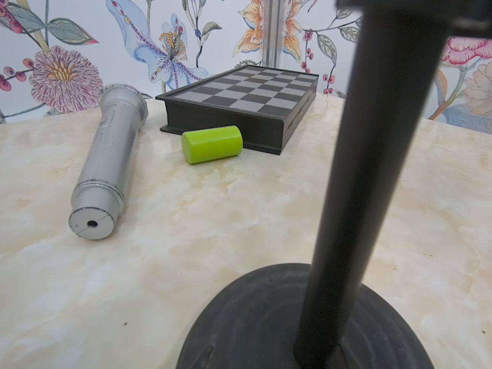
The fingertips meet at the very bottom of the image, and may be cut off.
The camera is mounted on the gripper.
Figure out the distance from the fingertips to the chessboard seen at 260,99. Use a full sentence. The chessboard seen at 260,99 sits 32 centimetres from the gripper's fingertips.
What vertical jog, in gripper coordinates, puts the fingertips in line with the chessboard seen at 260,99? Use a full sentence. The gripper's vertical error to the chessboard seen at 260,99, expressed in its own frame, is 5 centimetres up.
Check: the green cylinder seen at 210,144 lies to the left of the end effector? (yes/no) Yes
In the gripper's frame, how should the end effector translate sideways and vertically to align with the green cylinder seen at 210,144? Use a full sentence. The sideways and vertical offset from the gripper's axis to the green cylinder seen at 210,144 is 7 centimetres to the left and 2 centimetres up.
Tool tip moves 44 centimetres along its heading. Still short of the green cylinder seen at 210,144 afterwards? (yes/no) No
